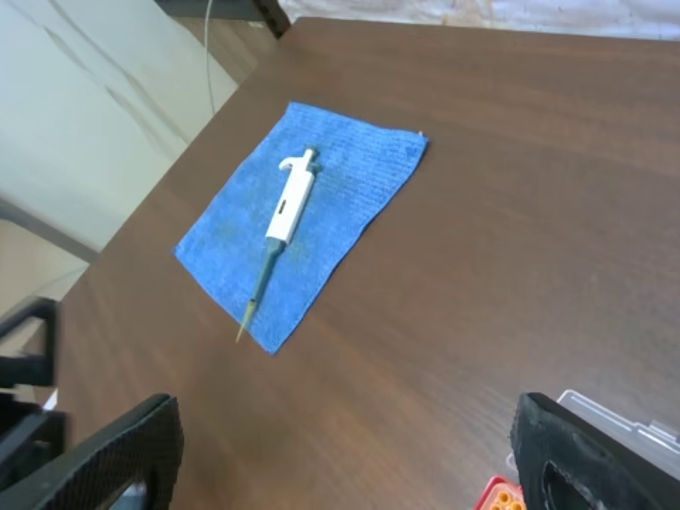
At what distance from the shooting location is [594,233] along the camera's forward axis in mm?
395

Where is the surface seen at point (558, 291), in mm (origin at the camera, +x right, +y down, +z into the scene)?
(185, 30, 387)

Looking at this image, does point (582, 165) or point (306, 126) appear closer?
point (582, 165)

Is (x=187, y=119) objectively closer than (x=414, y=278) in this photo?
No

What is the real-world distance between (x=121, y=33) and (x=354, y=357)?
1.404 metres

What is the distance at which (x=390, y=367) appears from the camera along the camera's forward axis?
0.433 m

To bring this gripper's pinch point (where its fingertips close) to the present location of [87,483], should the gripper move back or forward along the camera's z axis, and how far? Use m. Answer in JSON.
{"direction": "back", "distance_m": 0.026}

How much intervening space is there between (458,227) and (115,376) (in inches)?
19.95

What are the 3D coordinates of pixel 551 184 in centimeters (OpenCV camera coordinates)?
(20.2, -6.7, 43.8)

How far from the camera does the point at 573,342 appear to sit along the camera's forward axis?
0.361 meters

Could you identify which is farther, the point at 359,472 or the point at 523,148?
the point at 523,148

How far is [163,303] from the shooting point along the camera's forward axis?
2.189ft

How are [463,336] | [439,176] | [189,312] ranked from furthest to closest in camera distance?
[189,312], [439,176], [463,336]

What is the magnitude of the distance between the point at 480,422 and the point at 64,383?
63.1cm

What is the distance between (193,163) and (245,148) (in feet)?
0.411

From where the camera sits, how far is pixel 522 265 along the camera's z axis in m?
0.416

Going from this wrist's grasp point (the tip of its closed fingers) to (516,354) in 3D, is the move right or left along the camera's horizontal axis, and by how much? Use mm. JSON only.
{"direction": "right", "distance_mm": 144}

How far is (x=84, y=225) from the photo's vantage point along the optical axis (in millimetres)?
1519

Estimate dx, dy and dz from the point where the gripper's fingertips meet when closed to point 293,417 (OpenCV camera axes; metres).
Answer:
(-0.047, 0.130, 0.361)

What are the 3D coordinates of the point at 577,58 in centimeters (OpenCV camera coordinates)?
(25.7, -21.2, 49.6)

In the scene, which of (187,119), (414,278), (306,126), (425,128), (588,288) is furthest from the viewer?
(187,119)

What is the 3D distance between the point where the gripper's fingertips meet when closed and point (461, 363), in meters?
0.325

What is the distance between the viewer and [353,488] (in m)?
0.395

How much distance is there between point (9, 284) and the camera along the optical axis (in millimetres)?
1395

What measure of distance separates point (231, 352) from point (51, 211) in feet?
3.920

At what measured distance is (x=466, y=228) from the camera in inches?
18.29

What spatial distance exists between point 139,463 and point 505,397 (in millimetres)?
334
